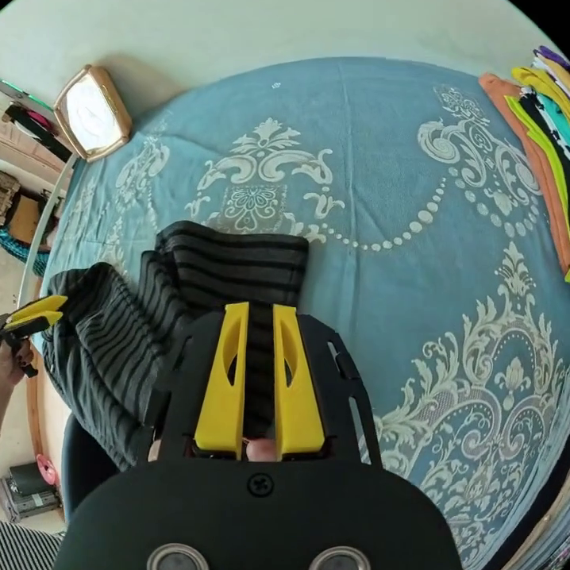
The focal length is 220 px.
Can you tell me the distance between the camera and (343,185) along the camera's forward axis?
0.924 ft

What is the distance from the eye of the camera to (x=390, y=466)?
0.18 meters

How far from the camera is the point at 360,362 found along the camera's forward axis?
221 mm

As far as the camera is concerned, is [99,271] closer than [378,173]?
No

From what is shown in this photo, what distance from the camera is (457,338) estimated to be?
0.646 feet

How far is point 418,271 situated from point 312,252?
12.4cm

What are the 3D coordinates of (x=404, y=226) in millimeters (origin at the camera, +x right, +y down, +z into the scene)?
(142, -71, 244)

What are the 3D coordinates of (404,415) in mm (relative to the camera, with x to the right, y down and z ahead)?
(130, 130, 192)

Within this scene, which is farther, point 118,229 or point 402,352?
point 118,229

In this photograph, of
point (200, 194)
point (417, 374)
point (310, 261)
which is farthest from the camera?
point (200, 194)

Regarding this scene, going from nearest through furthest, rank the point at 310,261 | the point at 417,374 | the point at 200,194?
the point at 417,374
the point at 310,261
the point at 200,194

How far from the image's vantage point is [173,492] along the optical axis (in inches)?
1.30

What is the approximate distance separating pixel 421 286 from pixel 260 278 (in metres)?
0.18

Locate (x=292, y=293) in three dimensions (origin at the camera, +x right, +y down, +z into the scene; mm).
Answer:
(9, 9, 251)

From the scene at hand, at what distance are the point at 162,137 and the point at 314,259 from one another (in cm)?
54.5

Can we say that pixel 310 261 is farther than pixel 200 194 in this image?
No

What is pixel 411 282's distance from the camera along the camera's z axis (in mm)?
227

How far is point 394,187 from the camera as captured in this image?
26.1 centimetres

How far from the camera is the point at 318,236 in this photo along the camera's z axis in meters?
0.27

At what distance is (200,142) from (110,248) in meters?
0.31

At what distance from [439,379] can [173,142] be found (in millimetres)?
660

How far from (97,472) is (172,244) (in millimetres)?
551

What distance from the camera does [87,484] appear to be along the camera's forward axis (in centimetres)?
23.2
